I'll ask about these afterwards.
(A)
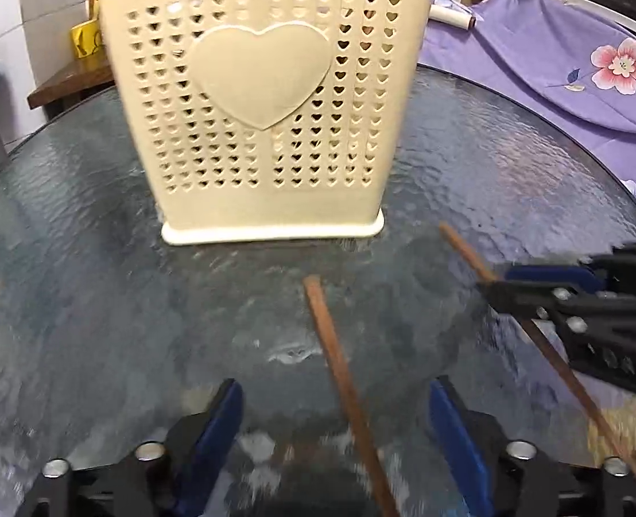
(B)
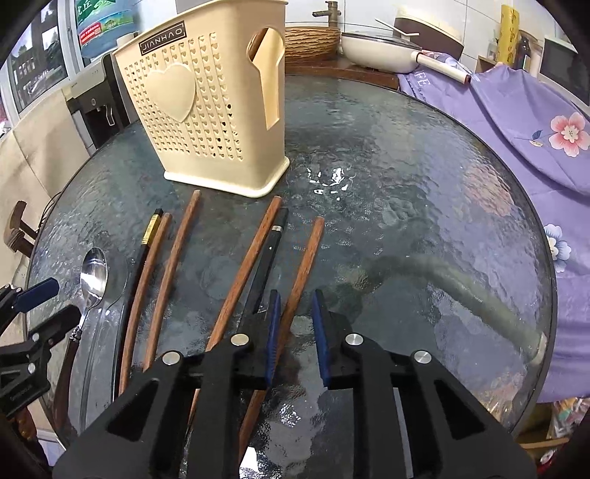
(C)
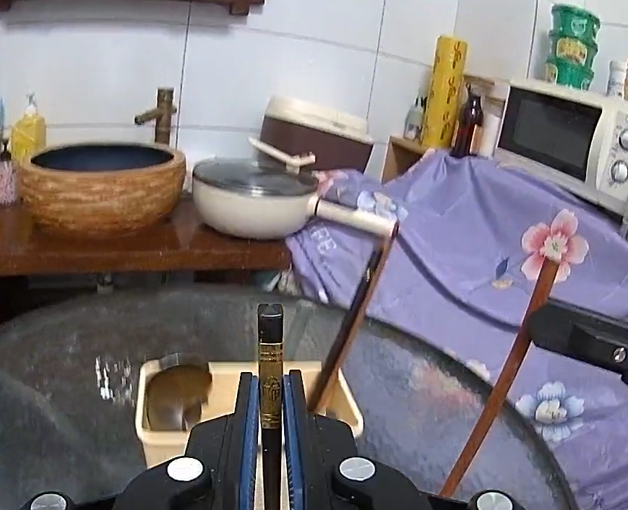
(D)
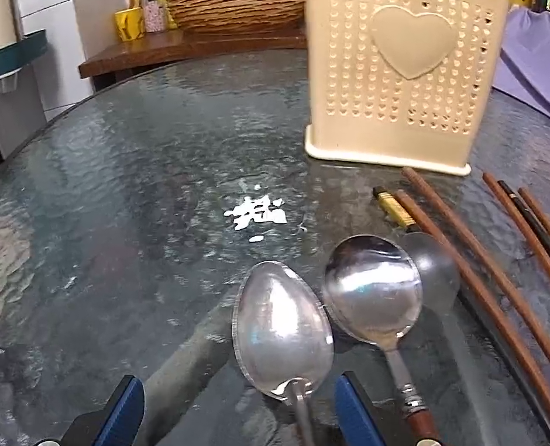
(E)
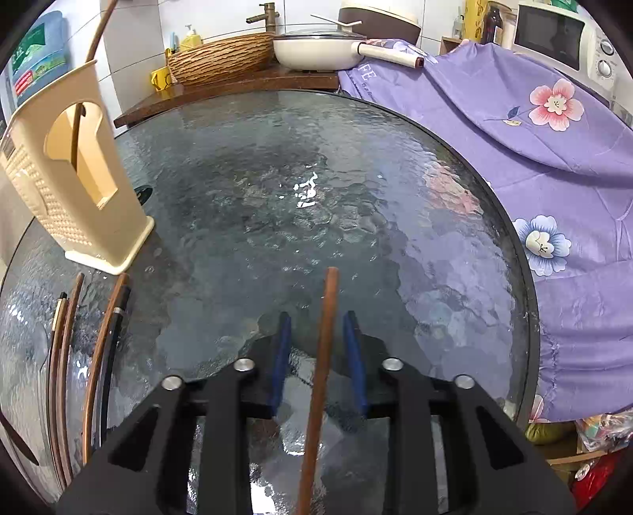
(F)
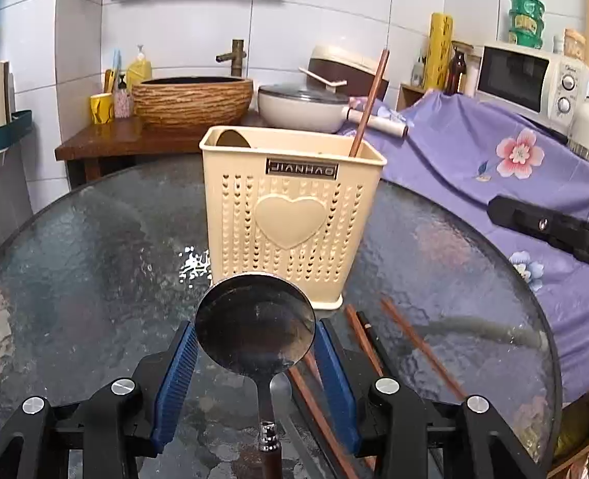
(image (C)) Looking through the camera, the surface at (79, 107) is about 103.1 centimeters away.
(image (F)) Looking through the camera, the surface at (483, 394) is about 23.3 centimeters away.
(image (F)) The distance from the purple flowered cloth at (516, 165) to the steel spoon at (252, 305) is 90.0 centimeters.
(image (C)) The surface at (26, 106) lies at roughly 96.3 centimeters from the camera.
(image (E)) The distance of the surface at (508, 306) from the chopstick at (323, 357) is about 13.8 centimeters.
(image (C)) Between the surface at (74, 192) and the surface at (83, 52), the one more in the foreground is the surface at (74, 192).
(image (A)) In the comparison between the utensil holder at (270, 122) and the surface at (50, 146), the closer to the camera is the utensil holder at (270, 122).
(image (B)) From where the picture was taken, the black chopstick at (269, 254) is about 14.9 centimeters away.
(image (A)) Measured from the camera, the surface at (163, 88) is 13.0 centimeters away.
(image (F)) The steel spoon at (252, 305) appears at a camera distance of 12.0 centimeters.
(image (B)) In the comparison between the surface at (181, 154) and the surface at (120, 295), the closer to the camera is the surface at (120, 295).
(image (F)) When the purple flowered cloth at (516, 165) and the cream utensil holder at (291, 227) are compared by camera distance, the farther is the purple flowered cloth.
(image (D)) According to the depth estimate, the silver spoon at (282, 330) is 12.2 centimeters from the camera.
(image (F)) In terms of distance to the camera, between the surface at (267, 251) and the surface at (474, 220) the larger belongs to the surface at (474, 220).
